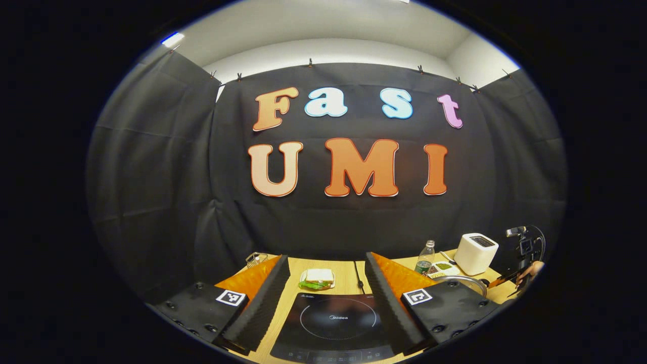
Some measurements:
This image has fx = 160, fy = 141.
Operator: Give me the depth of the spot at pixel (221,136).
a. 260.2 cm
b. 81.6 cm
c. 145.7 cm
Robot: b.
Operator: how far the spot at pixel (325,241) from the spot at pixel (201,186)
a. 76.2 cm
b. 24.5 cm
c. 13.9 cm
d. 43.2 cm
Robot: a.
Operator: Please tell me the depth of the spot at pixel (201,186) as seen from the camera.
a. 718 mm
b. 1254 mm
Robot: a.
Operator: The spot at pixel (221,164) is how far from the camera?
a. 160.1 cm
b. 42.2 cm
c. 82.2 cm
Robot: c.
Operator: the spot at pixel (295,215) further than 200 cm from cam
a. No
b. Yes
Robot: a.
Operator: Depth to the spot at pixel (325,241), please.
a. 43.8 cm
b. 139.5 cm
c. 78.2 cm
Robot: c.
